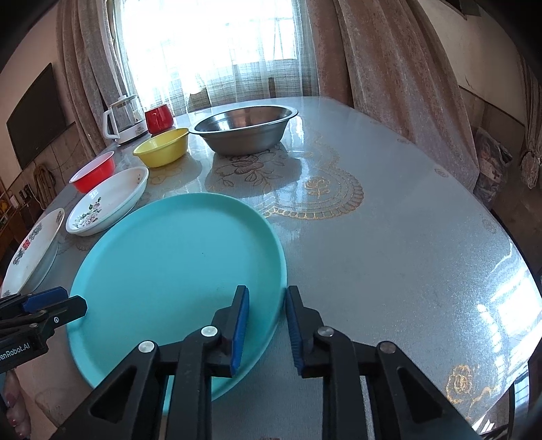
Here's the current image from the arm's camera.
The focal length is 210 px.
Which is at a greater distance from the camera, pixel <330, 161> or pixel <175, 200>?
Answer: pixel <330, 161>
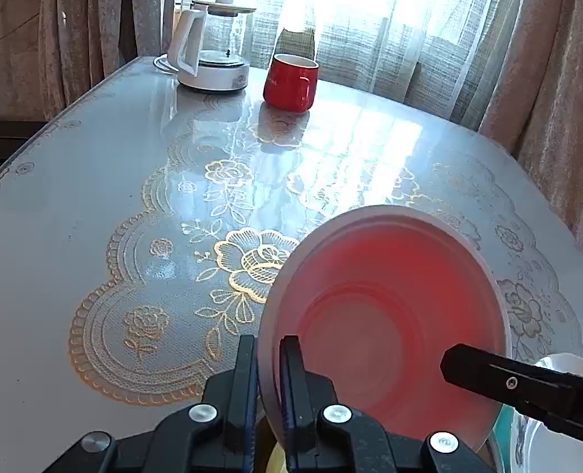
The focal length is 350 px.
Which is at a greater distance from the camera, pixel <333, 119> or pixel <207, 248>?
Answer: pixel <333, 119>
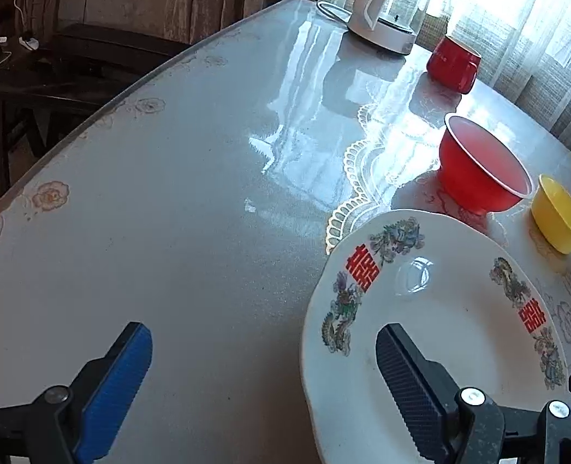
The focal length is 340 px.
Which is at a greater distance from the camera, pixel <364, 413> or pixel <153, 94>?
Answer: pixel <153, 94>
